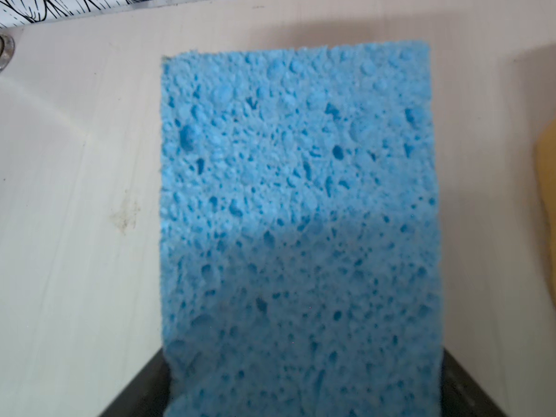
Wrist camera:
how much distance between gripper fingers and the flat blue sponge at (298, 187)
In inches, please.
around 1.9in
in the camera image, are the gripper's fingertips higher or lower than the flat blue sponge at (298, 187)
lower
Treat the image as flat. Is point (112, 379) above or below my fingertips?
below
